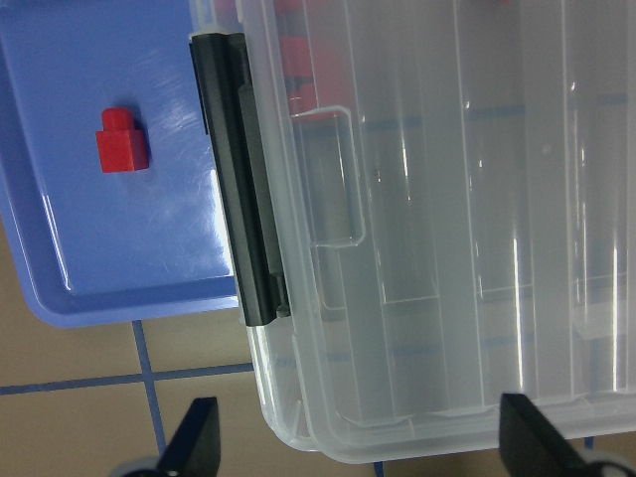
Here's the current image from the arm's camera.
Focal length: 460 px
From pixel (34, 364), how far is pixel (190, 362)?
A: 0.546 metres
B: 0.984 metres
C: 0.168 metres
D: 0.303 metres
C
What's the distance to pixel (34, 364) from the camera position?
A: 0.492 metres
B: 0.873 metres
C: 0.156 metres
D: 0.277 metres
A
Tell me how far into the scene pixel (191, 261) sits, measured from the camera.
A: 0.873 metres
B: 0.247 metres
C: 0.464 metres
C
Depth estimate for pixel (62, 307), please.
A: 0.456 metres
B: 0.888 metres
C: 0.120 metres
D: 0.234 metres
A
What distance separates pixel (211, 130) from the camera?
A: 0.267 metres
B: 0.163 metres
A
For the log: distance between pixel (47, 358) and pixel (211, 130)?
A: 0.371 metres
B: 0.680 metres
A
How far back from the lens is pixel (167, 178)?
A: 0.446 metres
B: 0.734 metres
A
